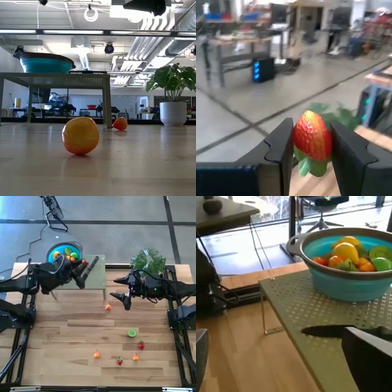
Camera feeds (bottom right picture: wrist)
> What's the depth to the black-handled knife near (388, 333)?
A) 13.9 inches
B) 2.5 inches
C) 7.8 inches
D) 4.4 inches
A
> How far does point (198, 361) sit from the black-handled knife near (388, 333)?
A) 7.2 inches
B) 12.6 inches
B
> Which is farther from the spot the photo was taken from, point (226, 209) or point (373, 311)?
A) point (226, 209)
B) point (373, 311)
A
> Checking: how far is point (345, 388) from my camera right now?
A) 16.5 inches
B) 11.2 inches
C) 7.6 inches
D) 24.3 inches
B
> Does point (336, 345) lie beyond 30 inches of the camera?
A) Yes
B) No
B
> From the camera, how far is point (337, 286)?
A) 15.5 inches
B) 8.4 inches
C) 4.6 inches
A
> What depth does the camera see point (231, 266) at?
A) 206.3 inches
B) 418.4 inches
C) 101.7 inches
C
